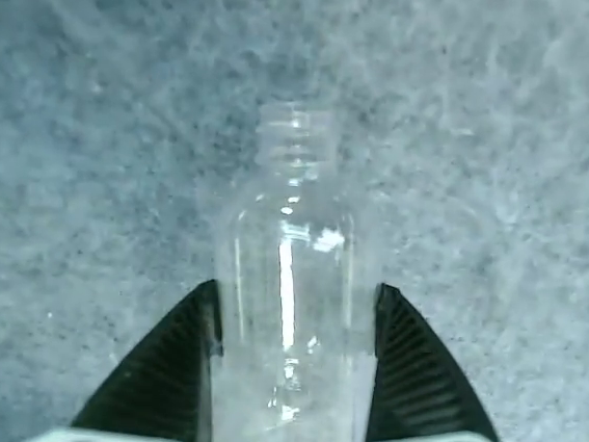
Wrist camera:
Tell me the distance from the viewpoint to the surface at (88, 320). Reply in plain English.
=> From the lens, the surface at (88, 320) is about 0.149 m away.
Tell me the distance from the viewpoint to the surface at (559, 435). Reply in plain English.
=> From the lens, the surface at (559, 435) is about 0.161 m away.
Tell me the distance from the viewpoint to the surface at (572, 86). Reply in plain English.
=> From the lens, the surface at (572, 86) is about 0.117 m away.
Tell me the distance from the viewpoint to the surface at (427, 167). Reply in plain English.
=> From the lens, the surface at (427, 167) is about 0.126 m away.
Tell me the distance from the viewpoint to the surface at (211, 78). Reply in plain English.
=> From the lens, the surface at (211, 78) is about 0.120 m away.
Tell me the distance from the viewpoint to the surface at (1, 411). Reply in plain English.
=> From the lens, the surface at (1, 411) is about 0.165 m away.
